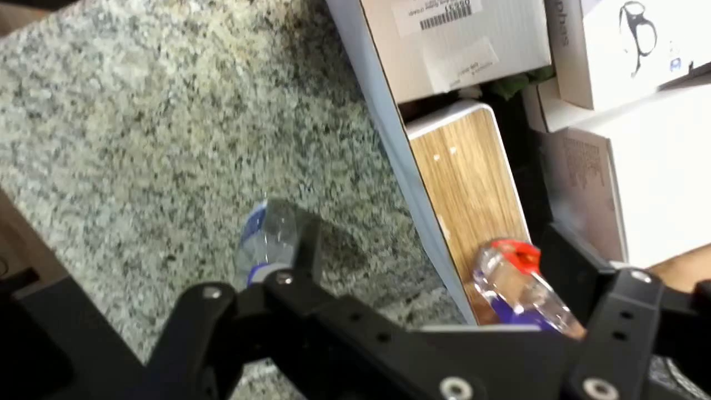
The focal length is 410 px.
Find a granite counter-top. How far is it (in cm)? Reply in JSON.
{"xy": [184, 111], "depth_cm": 50.2}
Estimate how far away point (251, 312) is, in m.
0.111
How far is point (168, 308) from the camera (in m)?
0.587
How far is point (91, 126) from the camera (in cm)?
49.4
